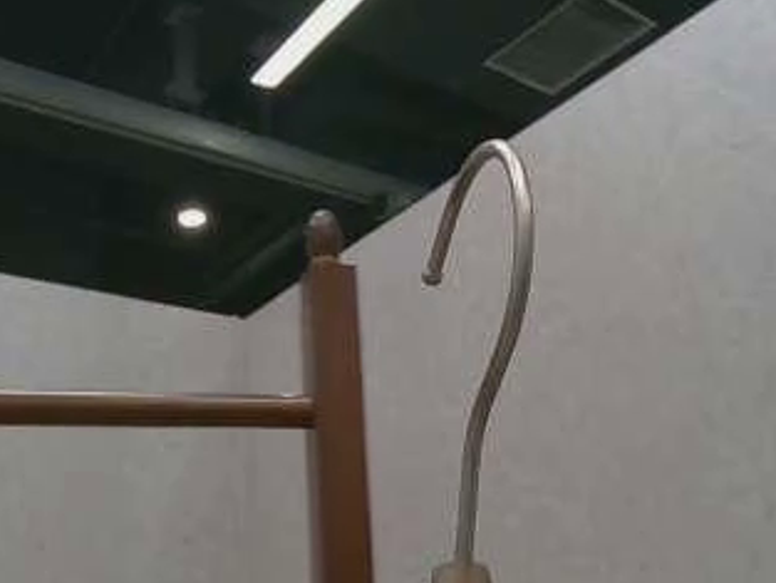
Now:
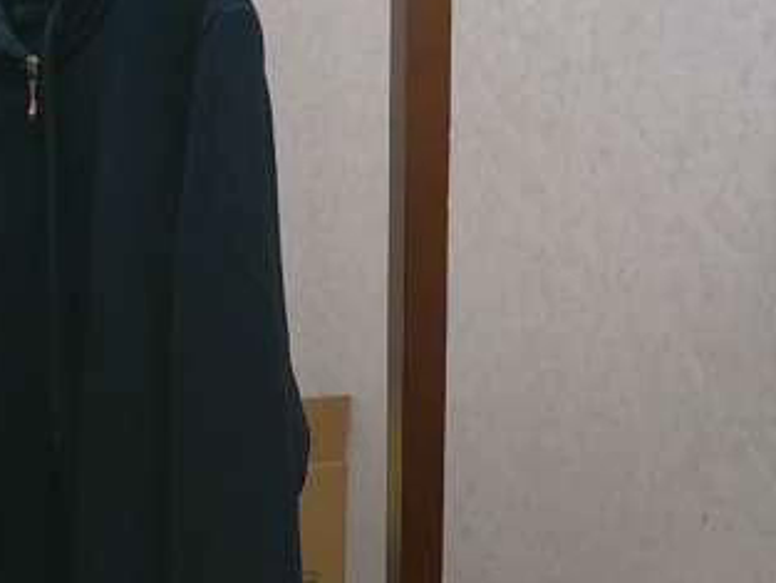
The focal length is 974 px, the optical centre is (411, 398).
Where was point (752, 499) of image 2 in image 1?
out of view
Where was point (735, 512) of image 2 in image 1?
out of view
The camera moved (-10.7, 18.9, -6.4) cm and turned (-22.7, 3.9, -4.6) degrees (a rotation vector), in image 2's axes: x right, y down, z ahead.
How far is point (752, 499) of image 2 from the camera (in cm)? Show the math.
Same point in image 1: out of view, so can't triangulate
Depth ~ 145.5 cm
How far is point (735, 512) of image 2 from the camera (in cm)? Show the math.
Same point in image 1: out of view, so can't triangulate
Depth ~ 147.8 cm
